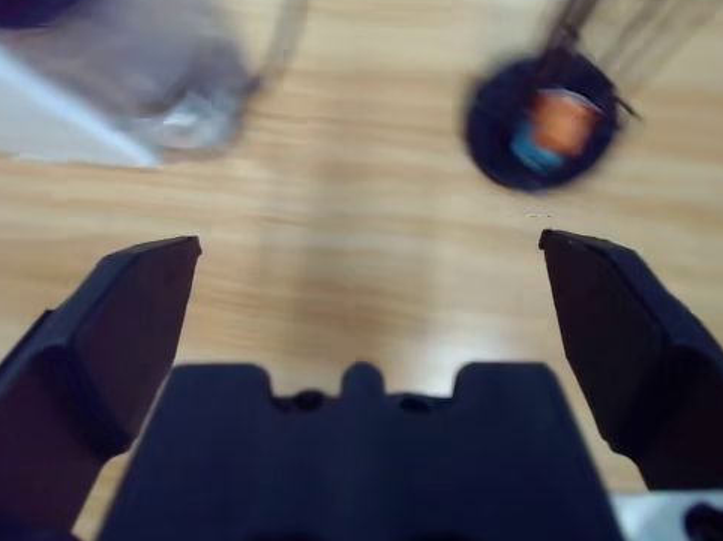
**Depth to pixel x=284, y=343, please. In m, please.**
0.321 metres

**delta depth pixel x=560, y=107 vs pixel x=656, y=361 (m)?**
0.181 metres

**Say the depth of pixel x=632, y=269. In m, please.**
0.086 metres

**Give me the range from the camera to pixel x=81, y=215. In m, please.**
0.348 metres

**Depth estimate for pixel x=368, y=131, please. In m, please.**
0.334 metres

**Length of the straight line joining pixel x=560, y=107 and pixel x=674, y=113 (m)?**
0.126 metres

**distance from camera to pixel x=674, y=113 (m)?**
0.313 metres

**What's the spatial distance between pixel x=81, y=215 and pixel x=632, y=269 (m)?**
0.379 metres

